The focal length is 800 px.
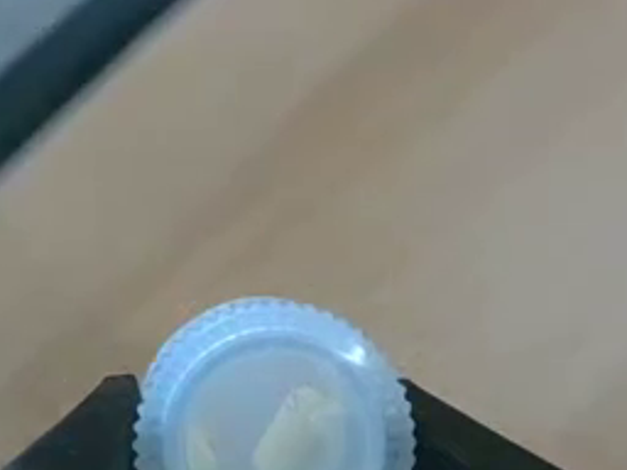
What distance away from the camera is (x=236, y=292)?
161mm

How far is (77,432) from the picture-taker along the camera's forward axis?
0.268ft

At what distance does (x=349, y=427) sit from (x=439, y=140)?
0.094 meters

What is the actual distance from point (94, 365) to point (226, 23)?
7.7cm

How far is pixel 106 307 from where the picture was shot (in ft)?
0.519

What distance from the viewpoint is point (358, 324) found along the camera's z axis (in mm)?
161

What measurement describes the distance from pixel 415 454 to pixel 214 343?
25 mm

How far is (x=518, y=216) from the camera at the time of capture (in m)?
0.168

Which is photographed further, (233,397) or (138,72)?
(138,72)

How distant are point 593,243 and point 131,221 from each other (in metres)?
0.094

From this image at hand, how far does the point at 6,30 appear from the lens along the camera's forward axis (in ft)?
3.578

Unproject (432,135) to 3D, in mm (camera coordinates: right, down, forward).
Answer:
(24, -20, 169)

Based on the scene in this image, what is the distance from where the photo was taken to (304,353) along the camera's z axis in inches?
3.42

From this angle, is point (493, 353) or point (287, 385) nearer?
point (287, 385)

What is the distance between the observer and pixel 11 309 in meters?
0.156

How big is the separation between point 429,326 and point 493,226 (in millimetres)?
24

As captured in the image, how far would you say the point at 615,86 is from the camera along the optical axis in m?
0.174

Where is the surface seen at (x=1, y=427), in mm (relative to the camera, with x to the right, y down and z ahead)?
(-64, 39, 153)

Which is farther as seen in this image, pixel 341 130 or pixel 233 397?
pixel 341 130

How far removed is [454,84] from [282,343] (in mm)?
100

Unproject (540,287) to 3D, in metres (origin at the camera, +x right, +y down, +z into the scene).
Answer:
(0.045, 0.011, 0.166)
